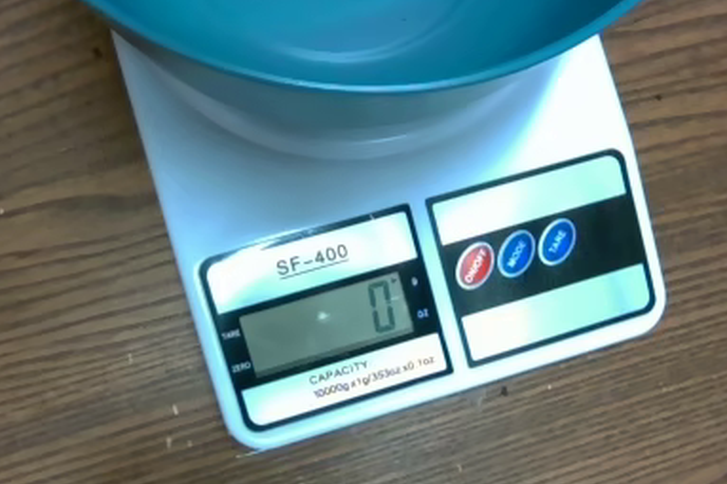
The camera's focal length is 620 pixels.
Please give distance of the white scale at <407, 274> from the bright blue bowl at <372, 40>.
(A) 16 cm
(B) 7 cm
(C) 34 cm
B

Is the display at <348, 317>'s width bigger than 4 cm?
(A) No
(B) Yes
A

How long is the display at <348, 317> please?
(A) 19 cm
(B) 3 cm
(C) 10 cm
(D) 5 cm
D

